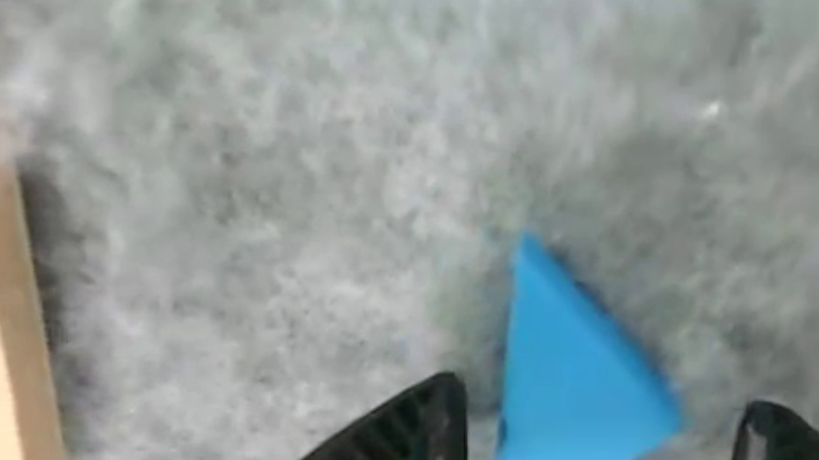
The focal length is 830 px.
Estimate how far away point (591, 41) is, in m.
0.094
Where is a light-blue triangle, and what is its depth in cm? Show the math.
Location: (569, 381)
Edge pixels: (504, 384), (680, 401)
Size in pixels = √((680 − 504)² + (401 − 384)²) = 177 px
True size ≈ 2.5 cm
Depth = focal length × true size / size in pixels = 830 × 2.5 / 177 = 11.7 cm
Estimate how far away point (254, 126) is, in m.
0.101
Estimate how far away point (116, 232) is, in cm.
10.9
